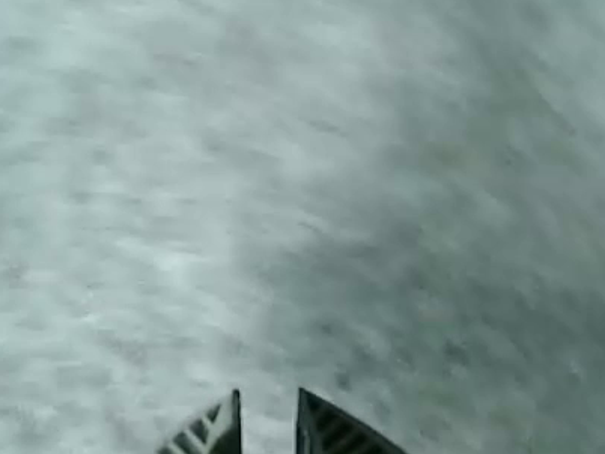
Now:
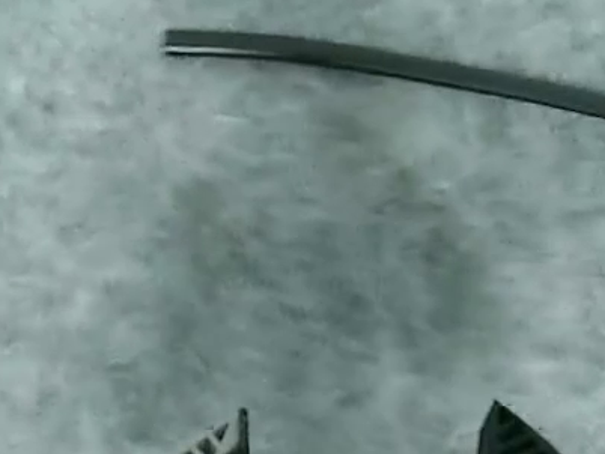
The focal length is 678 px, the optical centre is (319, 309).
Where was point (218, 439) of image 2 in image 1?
on the gripper
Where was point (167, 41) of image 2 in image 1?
out of view
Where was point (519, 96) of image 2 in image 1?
out of view
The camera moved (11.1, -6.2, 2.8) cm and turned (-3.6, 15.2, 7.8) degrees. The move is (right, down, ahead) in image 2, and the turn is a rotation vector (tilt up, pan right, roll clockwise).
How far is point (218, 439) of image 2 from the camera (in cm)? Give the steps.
Match in image 1: it moves with the camera, so can't triangulate
Depth by eye ≈ 11.3 cm
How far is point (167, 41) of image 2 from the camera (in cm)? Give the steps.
Match in image 1: out of view, so can't triangulate
Depth by eye ≈ 14.2 cm
